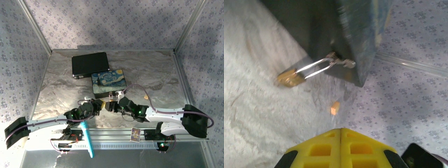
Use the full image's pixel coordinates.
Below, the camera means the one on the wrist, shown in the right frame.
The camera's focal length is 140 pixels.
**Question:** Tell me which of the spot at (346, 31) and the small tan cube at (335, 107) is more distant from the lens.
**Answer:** The small tan cube at (335, 107), I'd say.

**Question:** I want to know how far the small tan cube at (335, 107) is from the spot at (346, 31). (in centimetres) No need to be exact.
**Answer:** 32 centimetres

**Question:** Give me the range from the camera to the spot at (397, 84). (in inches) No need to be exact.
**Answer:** Roughly 31 inches.

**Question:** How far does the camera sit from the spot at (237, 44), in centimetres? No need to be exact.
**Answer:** Roughly 12 centimetres from the viewpoint.

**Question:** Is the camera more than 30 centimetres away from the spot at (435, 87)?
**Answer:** Yes

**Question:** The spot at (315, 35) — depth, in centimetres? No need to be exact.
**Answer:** The depth is 14 centimetres.

